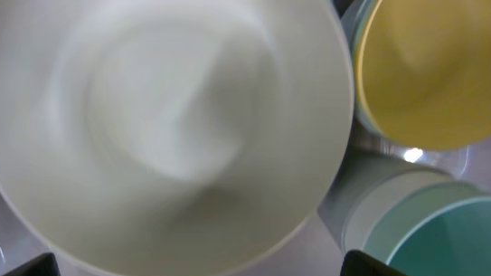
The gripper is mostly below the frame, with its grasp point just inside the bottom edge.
How far does the white bowl @ (162,107) lie from the point of view of this shot? (in cm)
20 cm
Left or right: which way must the jaws travel to line up with the white bowl @ (162,107)?
left
Which direction along the image's vertical axis must the gripper shift to point at the white bowl @ (162,107)?
up
